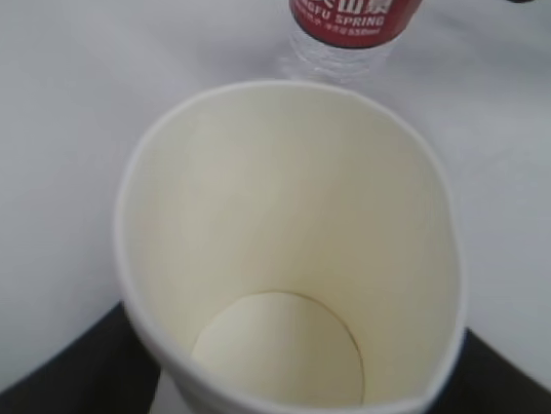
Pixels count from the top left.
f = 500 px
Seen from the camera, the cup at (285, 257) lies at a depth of 0.16 m.
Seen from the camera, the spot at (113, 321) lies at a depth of 0.10 m.
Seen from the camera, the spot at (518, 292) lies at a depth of 0.23 m.
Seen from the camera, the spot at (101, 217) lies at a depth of 0.23 m.
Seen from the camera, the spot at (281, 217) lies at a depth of 0.15 m.
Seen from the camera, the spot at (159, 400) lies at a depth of 0.18 m.
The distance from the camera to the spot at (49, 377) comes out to 0.08 m.
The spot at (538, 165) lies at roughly 0.28 m from the camera.
